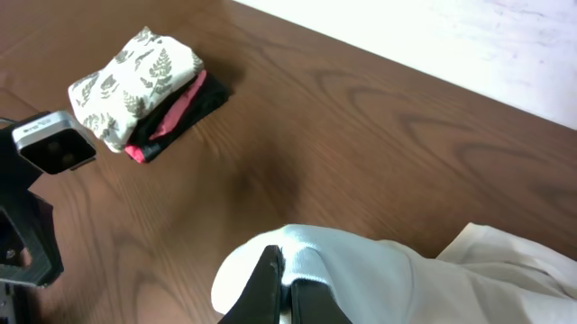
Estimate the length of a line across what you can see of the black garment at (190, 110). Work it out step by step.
True size ≈ 20.5 cm
Edge pixels: (143, 154), (220, 83)
Size in the image = √((220 - 143)² + (154 - 83)²) = 105 px
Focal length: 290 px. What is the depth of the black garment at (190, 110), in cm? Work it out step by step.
Depth = focal length · true size / size in the image = 290 · 20.5 / 105 = 56.6 cm
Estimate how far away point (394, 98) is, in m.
0.490
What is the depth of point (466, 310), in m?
0.276
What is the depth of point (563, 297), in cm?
27.9
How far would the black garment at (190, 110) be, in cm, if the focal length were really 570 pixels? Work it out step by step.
Depth = focal length · true size / size in the image = 570 · 20.5 / 105 = 111.3 cm
